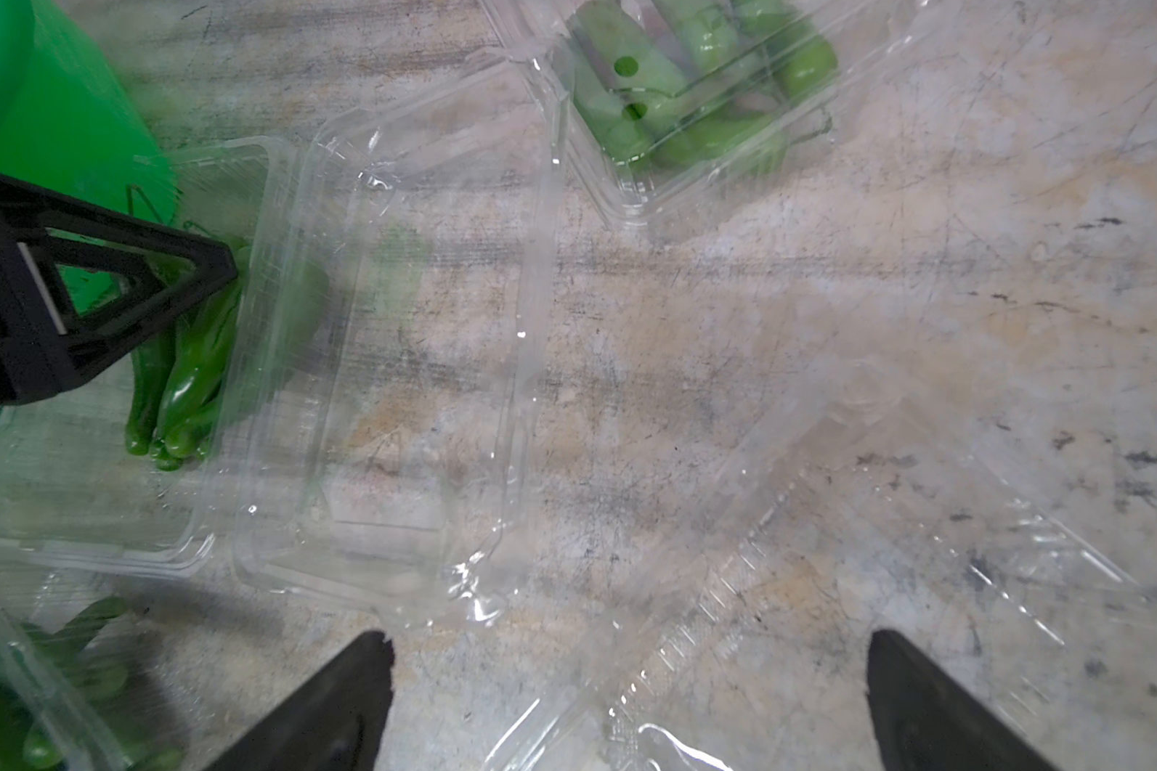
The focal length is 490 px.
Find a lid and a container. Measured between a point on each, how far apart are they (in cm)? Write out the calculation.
Lid: at (389, 433), depth ≈ 23.4 cm
Container: at (863, 524), depth ≈ 18.1 cm
Offset across the image ≈ 20.3 cm
Depth offset = 23.4 - 18.1 = 5.3 cm
Total distance = √(offset across the image² + depth offset²) = √(20.3² + 5.3²) = 21.0 cm
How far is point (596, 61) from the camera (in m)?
0.20
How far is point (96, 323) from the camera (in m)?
0.18
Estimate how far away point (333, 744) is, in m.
0.08
